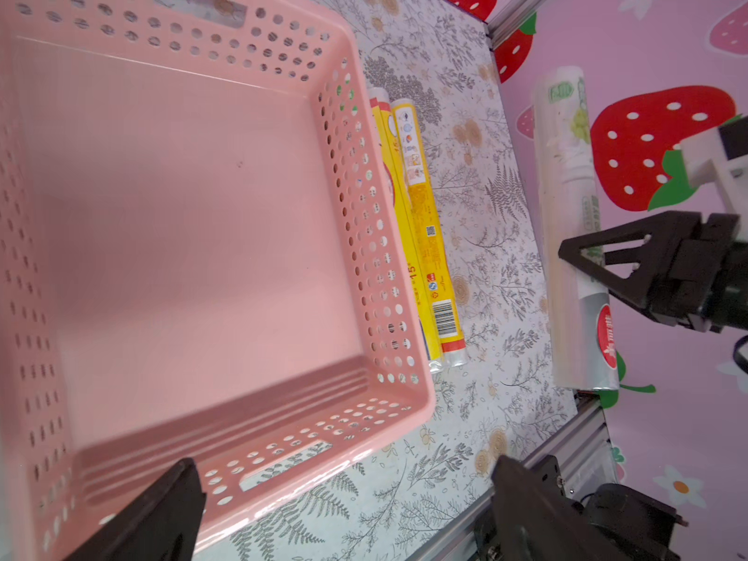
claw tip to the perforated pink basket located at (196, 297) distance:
8.2 inches
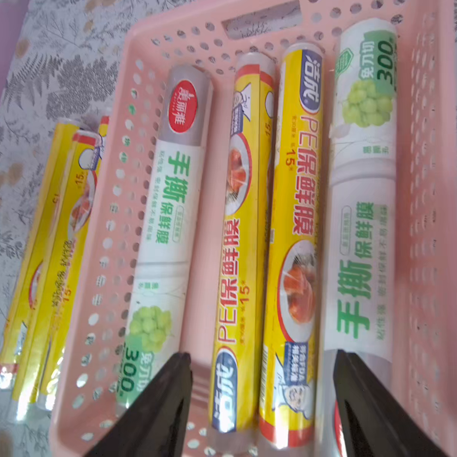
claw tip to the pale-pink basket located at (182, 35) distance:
10.3 inches
